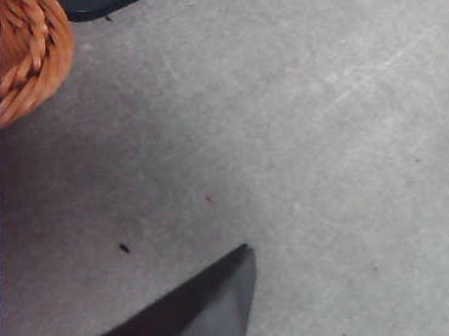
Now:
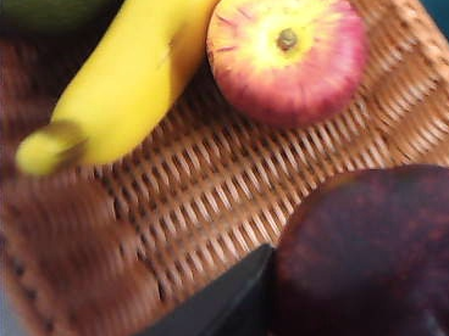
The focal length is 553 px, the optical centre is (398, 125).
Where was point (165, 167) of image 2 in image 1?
out of view
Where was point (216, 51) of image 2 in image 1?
out of view
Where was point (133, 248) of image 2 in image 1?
out of view
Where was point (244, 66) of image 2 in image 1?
out of view
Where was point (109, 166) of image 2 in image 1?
out of view
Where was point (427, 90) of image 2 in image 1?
out of view
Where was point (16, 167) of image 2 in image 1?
out of view
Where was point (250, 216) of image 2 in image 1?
out of view
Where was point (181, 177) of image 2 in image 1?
out of view
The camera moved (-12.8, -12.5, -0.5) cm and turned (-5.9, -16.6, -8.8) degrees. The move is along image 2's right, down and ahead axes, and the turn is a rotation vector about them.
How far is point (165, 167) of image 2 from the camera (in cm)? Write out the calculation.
In image 1: out of view, so can't triangulate
Depth: about 26.6 cm
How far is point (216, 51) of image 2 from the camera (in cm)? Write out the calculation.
In image 1: out of view, so can't triangulate
Depth: about 22.7 cm
